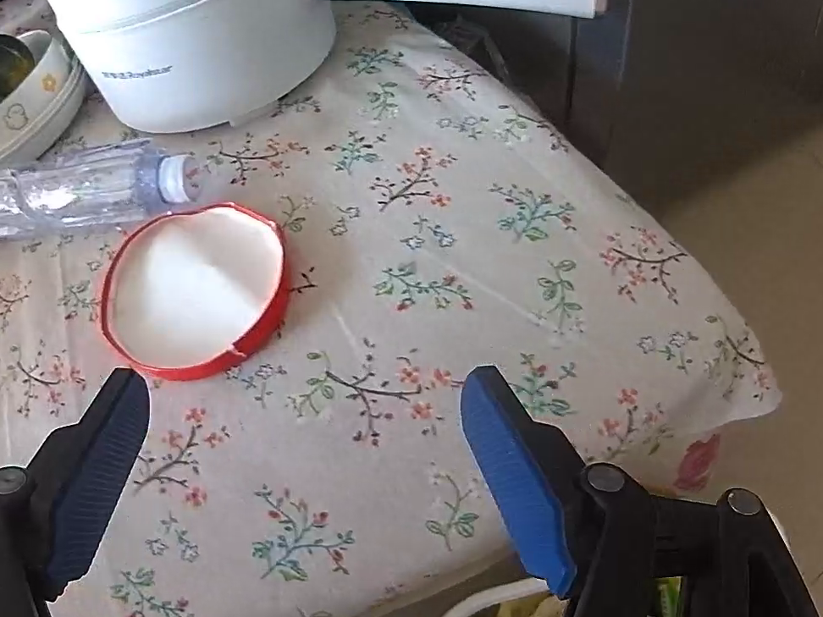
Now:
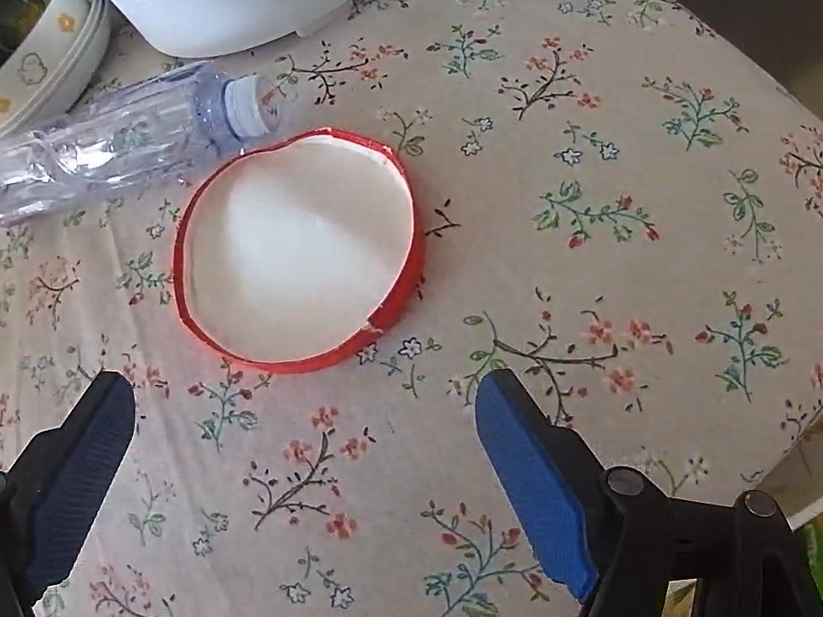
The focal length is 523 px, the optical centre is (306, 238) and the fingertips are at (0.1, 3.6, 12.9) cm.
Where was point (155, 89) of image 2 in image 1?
[110, 154]
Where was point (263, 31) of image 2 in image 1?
[203, 119]
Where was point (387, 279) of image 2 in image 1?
[251, 318]
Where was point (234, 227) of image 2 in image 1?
[151, 268]
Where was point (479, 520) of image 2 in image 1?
[297, 502]
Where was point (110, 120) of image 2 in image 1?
[72, 172]
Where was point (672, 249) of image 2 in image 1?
[483, 318]
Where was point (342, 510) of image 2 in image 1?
[198, 485]
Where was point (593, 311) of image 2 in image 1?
[407, 358]
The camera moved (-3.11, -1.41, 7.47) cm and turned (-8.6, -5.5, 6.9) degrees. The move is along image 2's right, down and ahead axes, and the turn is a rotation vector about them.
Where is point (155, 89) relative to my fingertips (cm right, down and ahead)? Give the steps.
Match in image 1: (110, 154)
Lens distortion: small
With the camera's turn undone = (110, 154) rotated by (8.6, 5.5, -6.9) degrees = (147, 97)
Shift in x = 147 - 155 = -8 px, too small to triangulate
Depth by eye ≈ 25.9 cm
Right of the camera ≈ -8.0 cm
Down from the camera ≈ -7.9 cm
From the fingertips = (right, down, depth) - fingertips = (-8.0, -7.9, 25.9) - (0.1, 3.6, 12.9) = (-8.1, -11.5, 13.0) cm
Between the fingers? no
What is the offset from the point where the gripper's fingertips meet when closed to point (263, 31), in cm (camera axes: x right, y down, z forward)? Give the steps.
Match in image 1: (203, 119)
Lens distortion: too large to triangulate
Depth by eye ≈ 29.6 cm
Right of the camera ≈ -2.6 cm
Down from the camera ≈ -12.5 cm
From the fingertips = (right, down, depth) - fingertips = (-2.6, -12.5, 29.6) - (0.1, 3.6, 12.9) = (-2.7, -16.1, 16.7) cm
Between the fingers? no
